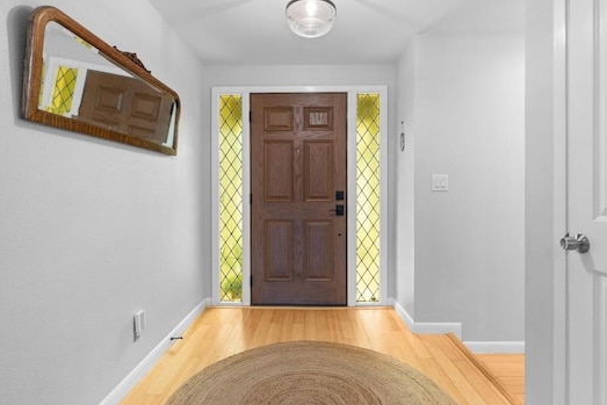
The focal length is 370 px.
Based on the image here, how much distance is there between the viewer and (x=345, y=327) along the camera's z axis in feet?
9.52

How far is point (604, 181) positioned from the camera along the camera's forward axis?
4.00 ft

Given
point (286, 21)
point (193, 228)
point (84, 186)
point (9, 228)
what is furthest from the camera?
point (193, 228)

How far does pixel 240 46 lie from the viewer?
9.59 ft

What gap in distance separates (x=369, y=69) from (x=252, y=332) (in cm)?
247

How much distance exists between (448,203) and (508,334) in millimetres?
1085

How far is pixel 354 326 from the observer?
2.92m

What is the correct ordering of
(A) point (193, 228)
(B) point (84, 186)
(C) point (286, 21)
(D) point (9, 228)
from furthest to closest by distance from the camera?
(A) point (193, 228) → (C) point (286, 21) → (B) point (84, 186) → (D) point (9, 228)

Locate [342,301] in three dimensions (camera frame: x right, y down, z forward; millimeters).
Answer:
(360, 901, 3400)

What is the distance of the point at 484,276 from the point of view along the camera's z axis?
9.17 ft

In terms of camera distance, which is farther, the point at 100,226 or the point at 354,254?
the point at 354,254

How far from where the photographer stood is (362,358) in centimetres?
234

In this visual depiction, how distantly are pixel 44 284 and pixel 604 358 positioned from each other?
1.95 metres

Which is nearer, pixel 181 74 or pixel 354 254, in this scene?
pixel 181 74

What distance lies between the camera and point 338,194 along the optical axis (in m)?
3.37

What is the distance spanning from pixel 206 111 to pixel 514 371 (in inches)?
124

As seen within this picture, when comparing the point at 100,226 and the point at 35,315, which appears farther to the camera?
the point at 100,226

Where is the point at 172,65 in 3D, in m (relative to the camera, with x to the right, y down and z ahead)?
(-0.94, -0.98, 2.62)

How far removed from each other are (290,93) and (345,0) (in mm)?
1206

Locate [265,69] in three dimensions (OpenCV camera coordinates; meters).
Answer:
(-0.35, -1.22, 3.35)

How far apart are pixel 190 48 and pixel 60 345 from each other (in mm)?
2363

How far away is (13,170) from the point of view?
3.97 ft

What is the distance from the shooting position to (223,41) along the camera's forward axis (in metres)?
2.82
